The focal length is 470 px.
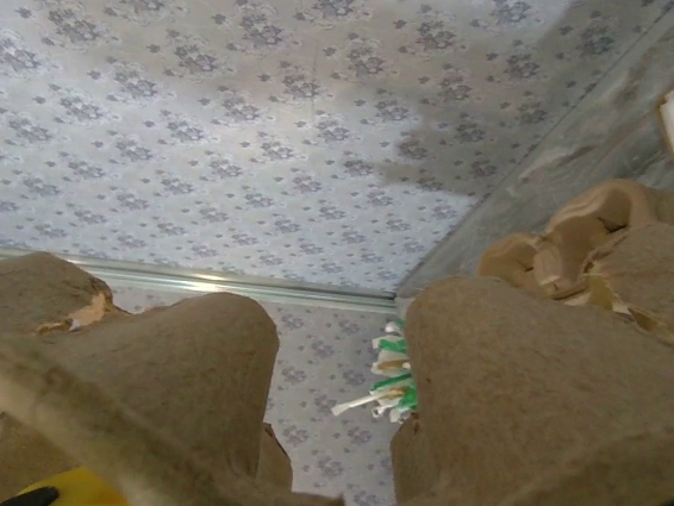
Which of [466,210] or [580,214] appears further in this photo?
[466,210]

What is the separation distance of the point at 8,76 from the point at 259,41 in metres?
0.30

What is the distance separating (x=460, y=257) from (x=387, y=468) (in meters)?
0.43

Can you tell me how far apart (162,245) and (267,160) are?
0.29m

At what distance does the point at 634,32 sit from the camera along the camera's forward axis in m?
0.56

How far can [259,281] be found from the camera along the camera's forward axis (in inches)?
38.44

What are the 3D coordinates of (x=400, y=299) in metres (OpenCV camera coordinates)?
(0.141, 0.103, 1.032)

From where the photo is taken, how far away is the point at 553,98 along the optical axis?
0.64 meters

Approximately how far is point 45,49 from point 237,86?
0.21 metres

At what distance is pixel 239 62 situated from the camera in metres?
0.56

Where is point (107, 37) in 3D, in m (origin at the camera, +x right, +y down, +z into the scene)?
(-0.257, -0.241, 0.521)

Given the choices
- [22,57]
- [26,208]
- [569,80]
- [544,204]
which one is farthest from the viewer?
[26,208]

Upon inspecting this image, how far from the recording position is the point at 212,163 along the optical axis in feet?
2.28

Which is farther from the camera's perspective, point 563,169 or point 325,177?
point 325,177

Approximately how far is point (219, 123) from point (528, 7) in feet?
1.32

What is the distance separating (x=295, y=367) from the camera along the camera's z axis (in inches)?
36.66

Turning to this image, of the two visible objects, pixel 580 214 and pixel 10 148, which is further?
pixel 10 148

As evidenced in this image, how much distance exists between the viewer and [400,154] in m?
0.71

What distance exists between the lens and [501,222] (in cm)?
74.2

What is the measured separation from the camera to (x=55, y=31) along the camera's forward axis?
20.07 inches

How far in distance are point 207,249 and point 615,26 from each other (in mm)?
711

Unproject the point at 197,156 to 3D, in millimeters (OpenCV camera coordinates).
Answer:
(-205, -141, 682)

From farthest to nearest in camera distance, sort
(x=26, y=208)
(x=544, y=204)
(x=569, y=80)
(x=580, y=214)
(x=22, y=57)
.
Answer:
(x=26, y=208)
(x=544, y=204)
(x=569, y=80)
(x=22, y=57)
(x=580, y=214)
